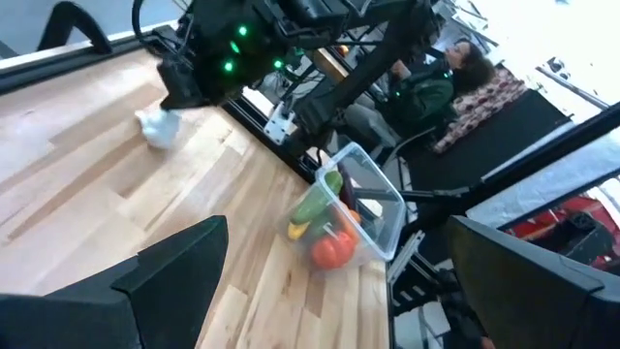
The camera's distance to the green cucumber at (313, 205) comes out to 52.3 centimetres.
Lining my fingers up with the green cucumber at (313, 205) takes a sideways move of 0.9 centimetres to the left.
